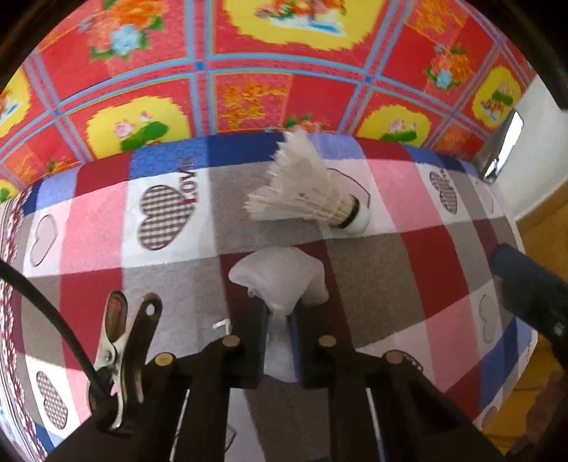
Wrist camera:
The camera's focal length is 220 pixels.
Tell me how far into the scene the white feather shuttlecock at pixel (305, 188) sits, measured from the camera. A rough figure will do. -> 12 cm
Quick one: depth of the crumpled white tissue at pixel (280, 275)? A rough figure will do. -> 11 cm
i need the depth for the checked blanket at pixel (373, 270)
A rough figure will do. -> 15 cm
Depth estimate for the surface at (227, 132), please. A rough figure will do. -> 19 cm
the camera and the surface at (348, 65) more than 6 cm apart? -> yes
Depth of the surface at (397, 150) from the viewer? A rough figure will do. -> 21 cm
What depth would a depth sensor at the camera report for the surface at (201, 393)? A rough figure will do. -> 5 cm
